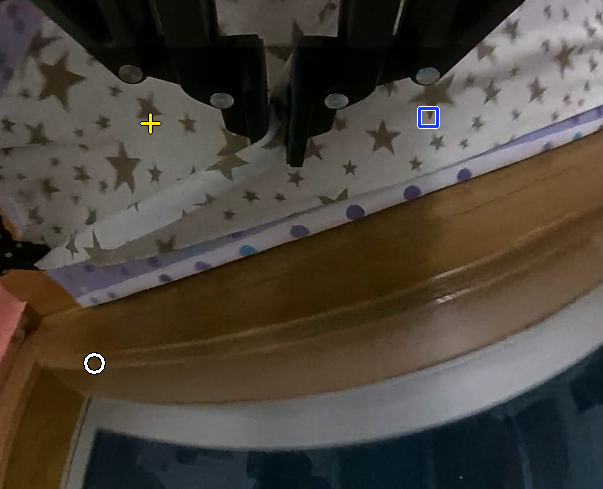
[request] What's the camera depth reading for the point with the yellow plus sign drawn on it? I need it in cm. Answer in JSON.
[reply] {"value_cm": 13.7}
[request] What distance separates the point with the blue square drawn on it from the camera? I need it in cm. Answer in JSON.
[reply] {"value_cm": 16.0}
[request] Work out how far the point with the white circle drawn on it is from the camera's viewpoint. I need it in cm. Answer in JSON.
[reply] {"value_cm": 22.2}
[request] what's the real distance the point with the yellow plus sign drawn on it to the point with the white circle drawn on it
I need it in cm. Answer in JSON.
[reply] {"value_cm": 23.9}
